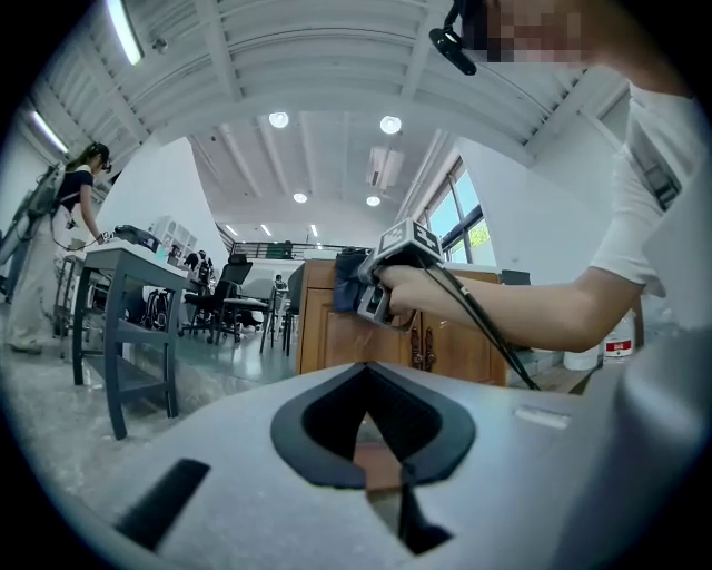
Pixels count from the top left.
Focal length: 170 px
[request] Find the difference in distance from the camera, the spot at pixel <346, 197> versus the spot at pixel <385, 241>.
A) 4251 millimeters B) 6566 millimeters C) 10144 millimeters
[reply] B
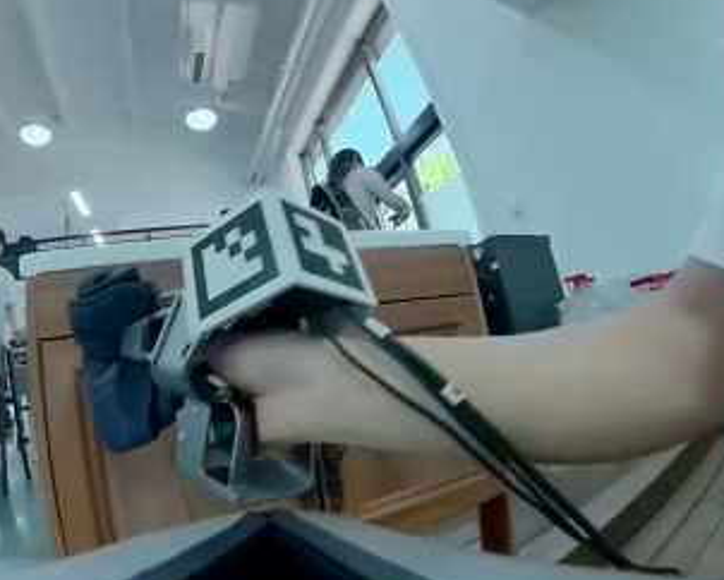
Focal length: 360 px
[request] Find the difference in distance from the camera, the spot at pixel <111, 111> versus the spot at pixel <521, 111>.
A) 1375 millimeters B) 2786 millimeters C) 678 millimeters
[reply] B
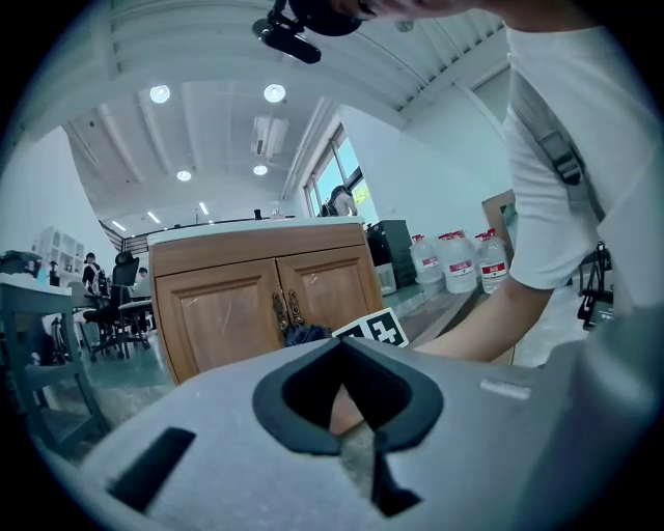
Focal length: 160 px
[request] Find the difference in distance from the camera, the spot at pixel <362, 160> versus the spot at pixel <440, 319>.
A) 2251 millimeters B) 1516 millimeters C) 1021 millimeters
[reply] A
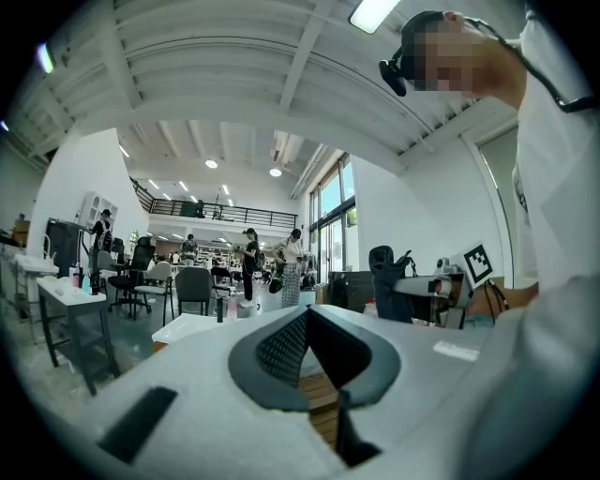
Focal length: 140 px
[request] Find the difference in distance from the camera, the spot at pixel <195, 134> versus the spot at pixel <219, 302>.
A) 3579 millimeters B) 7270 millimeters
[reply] A
